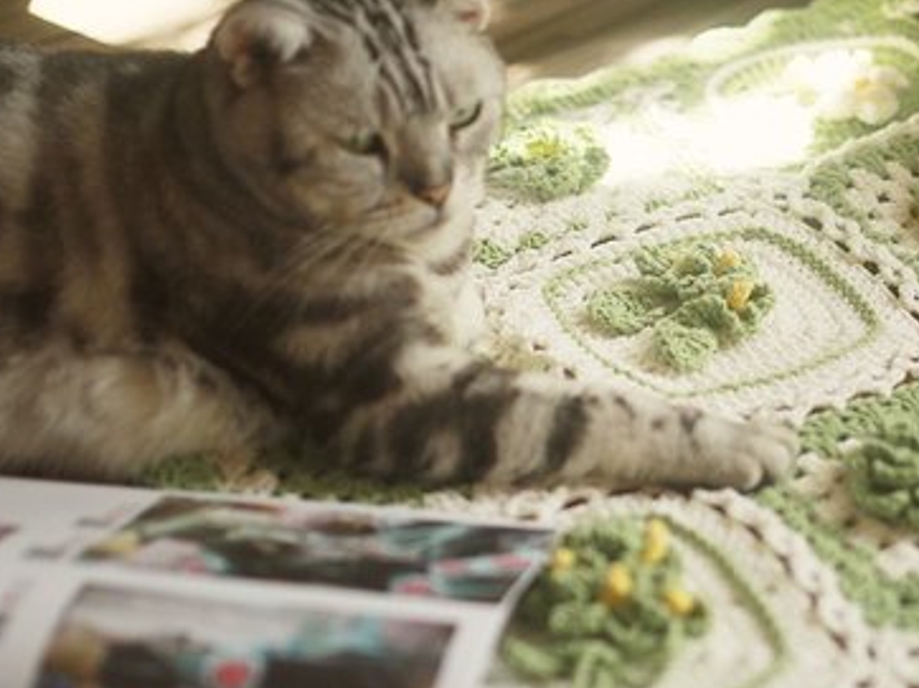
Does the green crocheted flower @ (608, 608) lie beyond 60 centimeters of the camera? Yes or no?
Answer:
yes
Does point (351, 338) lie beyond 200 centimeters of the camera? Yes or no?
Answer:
no
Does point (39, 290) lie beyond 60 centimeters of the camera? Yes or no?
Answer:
yes
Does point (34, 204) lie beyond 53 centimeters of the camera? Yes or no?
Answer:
yes
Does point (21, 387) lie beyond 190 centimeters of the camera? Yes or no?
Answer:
no
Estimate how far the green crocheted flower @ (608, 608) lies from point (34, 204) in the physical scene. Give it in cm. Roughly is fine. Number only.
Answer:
24
